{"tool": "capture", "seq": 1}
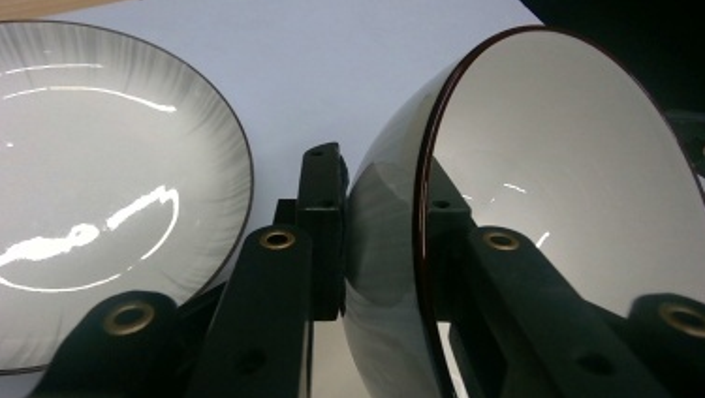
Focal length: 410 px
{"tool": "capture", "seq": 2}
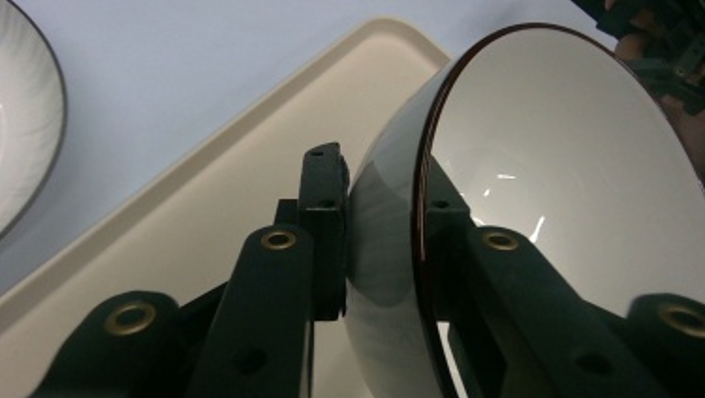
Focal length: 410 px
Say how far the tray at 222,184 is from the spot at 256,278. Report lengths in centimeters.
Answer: ~15.3 cm.
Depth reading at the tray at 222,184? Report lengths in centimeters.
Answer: ~20.8 cm.
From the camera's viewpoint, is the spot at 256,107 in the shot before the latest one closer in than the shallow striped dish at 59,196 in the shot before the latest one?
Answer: No.
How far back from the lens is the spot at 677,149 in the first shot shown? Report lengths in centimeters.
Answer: ~14.6 cm.
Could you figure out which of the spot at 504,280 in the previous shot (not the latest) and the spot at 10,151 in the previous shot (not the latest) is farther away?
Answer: The spot at 10,151 in the previous shot (not the latest).
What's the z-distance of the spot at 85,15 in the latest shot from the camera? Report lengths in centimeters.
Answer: ~22.0 cm.
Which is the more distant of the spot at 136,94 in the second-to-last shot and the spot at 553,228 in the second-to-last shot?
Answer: The spot at 136,94 in the second-to-last shot.
